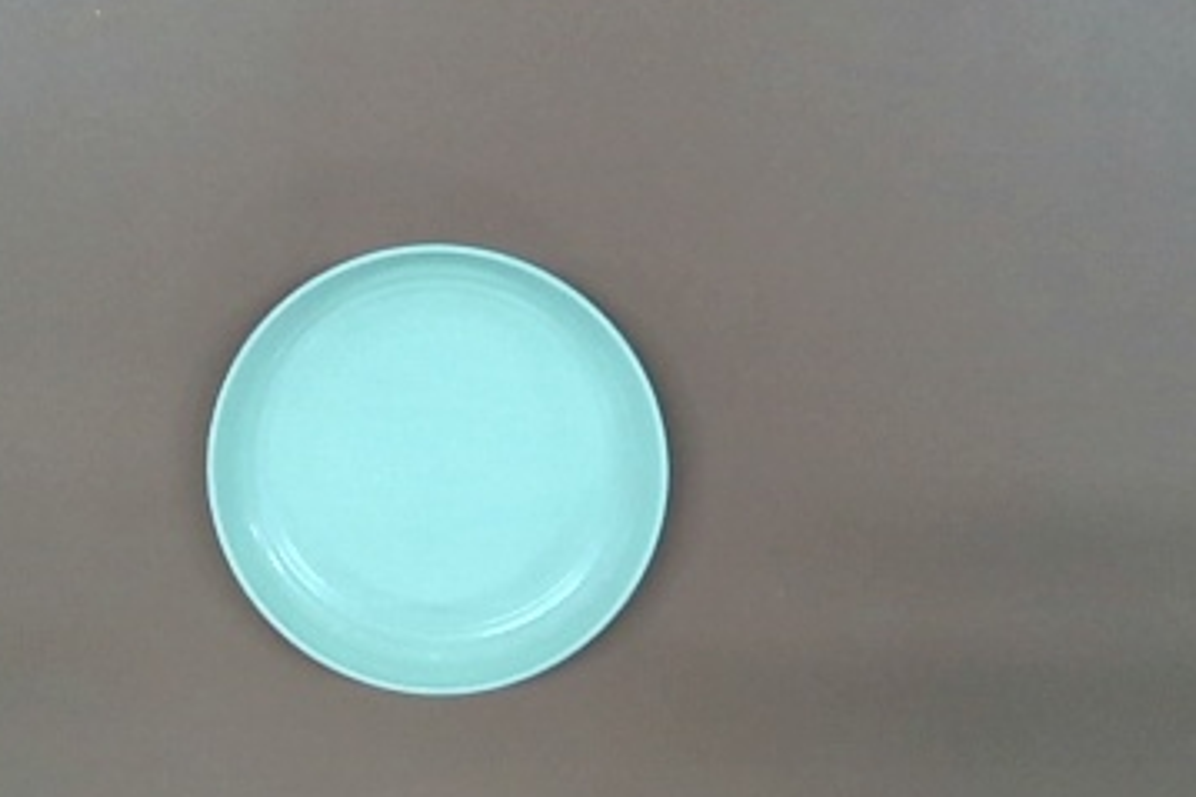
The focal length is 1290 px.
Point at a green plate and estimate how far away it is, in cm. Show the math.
Position in the image: (441, 465)
Edges: (275, 307), (600, 633)
Size in pixels = sqrt((600 - 275)^2 + (633 - 307)^2) = 460 px
Real size ≈ 20.0 cm
Depth = focal length * real size / size in pixels = 1290 * 20.0 / 460 = 56.1 cm
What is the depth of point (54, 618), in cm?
59.7
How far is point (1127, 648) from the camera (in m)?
0.584
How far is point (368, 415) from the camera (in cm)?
57.0
